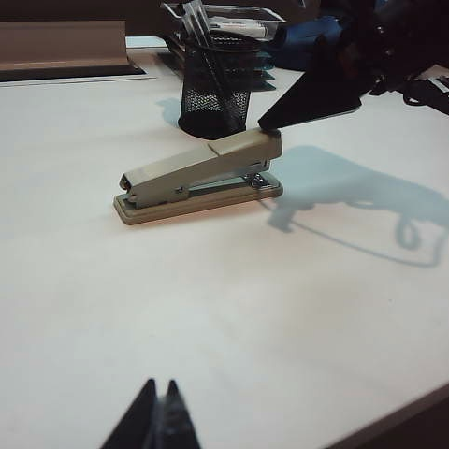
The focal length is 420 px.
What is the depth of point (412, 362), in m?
0.263
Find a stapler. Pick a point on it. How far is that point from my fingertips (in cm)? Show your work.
Where the fingertips would meet: pixel (160, 395), depth ≈ 9.5 cm
Stapler: pixel (222, 173), depth ≈ 36.6 cm
Forward = object depth − fingertip depth = 36.6 − 9.5 = 27.1 cm
Right of the fingertips ≈ 2.7 cm
Down from the fingertips ≈ -8.3 cm
Total distance = √(forward² + right² + down²) = √(27.1² + 2.7² + (-8.3)²) = 28.5 cm
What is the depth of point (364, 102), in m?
0.639
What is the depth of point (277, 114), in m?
0.358
